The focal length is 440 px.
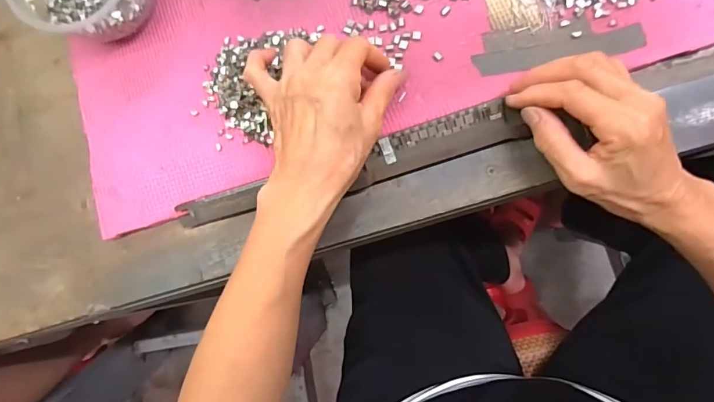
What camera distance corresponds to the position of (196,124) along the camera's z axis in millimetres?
378

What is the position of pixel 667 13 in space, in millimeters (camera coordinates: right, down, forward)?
(231, -139, 330)

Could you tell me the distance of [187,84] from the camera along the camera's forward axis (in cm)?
38.3

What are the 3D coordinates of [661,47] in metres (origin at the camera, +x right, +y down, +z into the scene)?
(0.226, -0.113, 0.329)

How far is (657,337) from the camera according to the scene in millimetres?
469

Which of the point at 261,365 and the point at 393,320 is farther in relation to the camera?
the point at 393,320

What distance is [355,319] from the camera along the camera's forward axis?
57.4 centimetres

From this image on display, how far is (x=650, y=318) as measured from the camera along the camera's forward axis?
18.77 inches

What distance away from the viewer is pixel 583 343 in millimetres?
527

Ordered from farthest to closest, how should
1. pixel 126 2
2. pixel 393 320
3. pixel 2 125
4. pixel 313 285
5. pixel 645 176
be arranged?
pixel 313 285 → pixel 393 320 → pixel 2 125 → pixel 126 2 → pixel 645 176

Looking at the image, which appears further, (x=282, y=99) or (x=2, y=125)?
(x=2, y=125)

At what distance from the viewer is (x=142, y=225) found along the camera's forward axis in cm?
37.3

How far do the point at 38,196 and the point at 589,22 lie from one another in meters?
0.491

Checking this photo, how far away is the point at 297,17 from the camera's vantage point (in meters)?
0.378

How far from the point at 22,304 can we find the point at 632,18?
0.560 metres

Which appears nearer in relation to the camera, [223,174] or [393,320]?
[223,174]

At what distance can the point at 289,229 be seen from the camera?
289 millimetres

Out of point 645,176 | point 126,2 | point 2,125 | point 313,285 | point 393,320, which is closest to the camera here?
point 645,176

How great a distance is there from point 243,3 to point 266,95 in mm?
123

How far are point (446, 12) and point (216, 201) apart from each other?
0.788 ft

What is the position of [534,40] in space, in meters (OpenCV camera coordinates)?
(0.138, -0.125, 0.345)

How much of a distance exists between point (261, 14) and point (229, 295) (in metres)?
0.240

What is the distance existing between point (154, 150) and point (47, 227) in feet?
0.405
